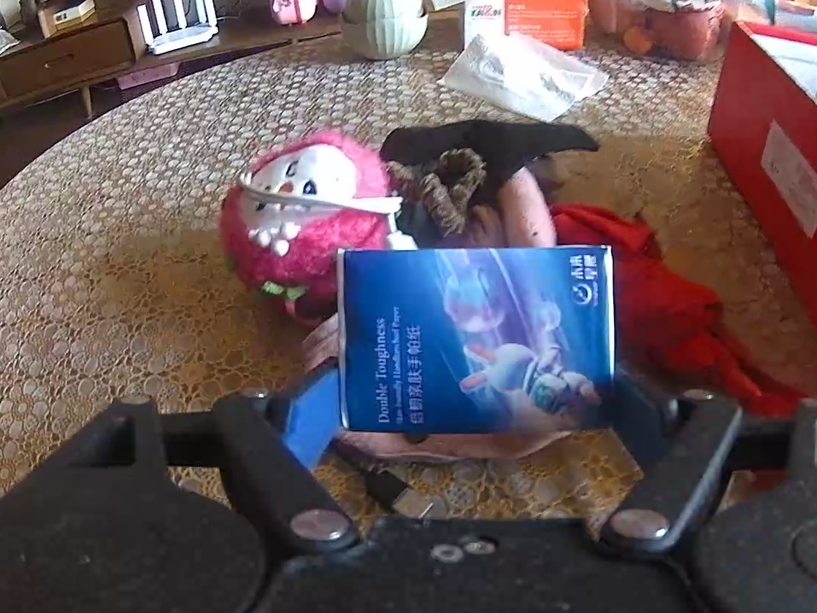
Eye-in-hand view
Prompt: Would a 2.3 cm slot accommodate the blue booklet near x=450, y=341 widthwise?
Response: No

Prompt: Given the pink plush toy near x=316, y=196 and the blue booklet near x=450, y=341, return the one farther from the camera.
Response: The pink plush toy

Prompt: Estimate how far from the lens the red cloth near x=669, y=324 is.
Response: 23.2 cm

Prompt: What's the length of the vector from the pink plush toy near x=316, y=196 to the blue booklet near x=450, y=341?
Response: 14.0 cm

